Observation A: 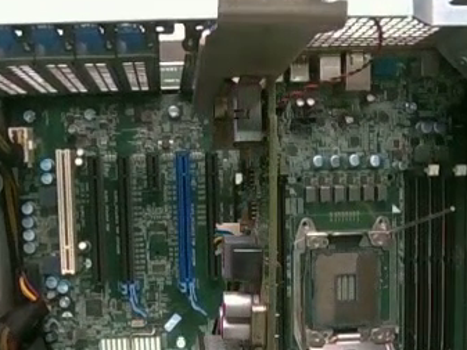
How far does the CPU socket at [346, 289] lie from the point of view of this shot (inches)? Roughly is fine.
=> Close to 16 inches.
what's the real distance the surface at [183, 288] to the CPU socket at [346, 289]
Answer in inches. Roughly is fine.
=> Close to 5 inches.
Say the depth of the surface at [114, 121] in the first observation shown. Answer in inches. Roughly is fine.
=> 15 inches, roughly.
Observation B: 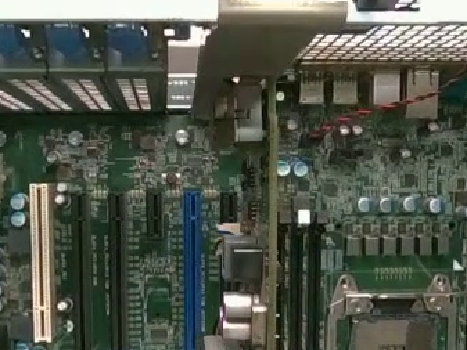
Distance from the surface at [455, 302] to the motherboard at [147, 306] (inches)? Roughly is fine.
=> About 7 inches, straight-line.
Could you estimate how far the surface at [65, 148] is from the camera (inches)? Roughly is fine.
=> I'd say 12 inches.
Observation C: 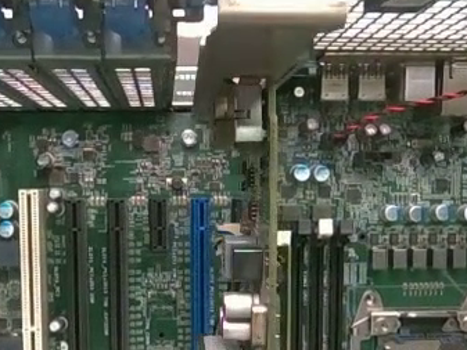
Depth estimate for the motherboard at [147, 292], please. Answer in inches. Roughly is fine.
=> Roughly 11 inches from the viewpoint.
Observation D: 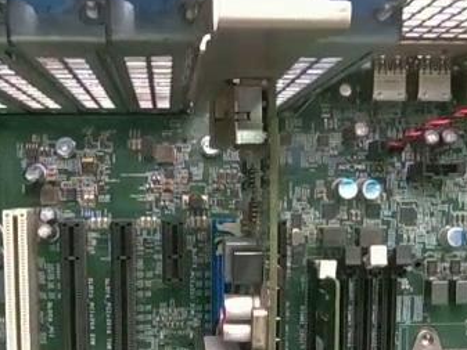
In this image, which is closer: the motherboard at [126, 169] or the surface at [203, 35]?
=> The nearer one is the surface at [203, 35].
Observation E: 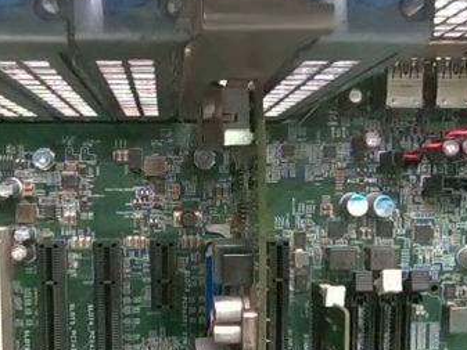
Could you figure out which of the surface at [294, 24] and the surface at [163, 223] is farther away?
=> It would be the surface at [163, 223].
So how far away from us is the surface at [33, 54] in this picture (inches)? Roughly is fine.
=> The camera is 4 inches from the surface at [33, 54].
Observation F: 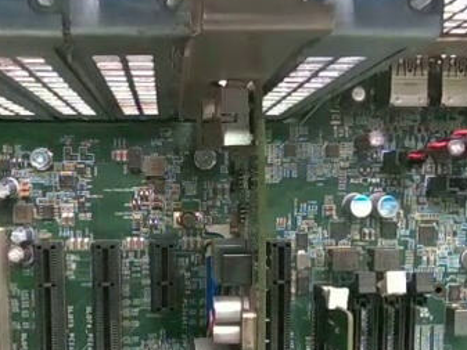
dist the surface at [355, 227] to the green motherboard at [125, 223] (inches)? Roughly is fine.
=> I'd say 3 inches.
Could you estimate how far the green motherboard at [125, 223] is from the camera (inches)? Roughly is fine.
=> The green motherboard at [125, 223] sits about 8 inches away.
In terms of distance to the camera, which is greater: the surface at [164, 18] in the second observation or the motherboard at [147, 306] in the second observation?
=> Farther: the motherboard at [147, 306] in the second observation
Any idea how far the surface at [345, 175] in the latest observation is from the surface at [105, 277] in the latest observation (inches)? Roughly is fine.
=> Looks like 4 inches.
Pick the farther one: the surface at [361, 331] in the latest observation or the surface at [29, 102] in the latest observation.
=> I think the surface at [361, 331] in the latest observation.
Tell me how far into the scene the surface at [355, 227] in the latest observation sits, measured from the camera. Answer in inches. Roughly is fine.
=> The surface at [355, 227] in the latest observation sits about 8 inches away.
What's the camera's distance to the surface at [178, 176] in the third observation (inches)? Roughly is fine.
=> Roughly 11 inches from the viewpoint.
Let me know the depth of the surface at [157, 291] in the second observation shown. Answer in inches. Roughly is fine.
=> Roughly 12 inches from the viewpoint.
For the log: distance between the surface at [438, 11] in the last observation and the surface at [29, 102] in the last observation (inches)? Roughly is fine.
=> Looks like 4 inches.
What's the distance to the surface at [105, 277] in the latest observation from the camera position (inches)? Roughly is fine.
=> 8 inches, roughly.
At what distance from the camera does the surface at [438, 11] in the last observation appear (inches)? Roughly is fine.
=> The surface at [438, 11] in the last observation sits about 4 inches away.
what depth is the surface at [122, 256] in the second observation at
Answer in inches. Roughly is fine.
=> Roughly 12 inches from the viewpoint.
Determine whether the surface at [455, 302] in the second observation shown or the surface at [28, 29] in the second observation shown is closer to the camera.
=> The surface at [28, 29] in the second observation shown, I think.
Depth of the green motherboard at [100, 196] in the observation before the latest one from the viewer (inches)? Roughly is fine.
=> The depth is 8 inches.
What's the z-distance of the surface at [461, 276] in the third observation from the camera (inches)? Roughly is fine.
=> Its depth is about 11 inches.
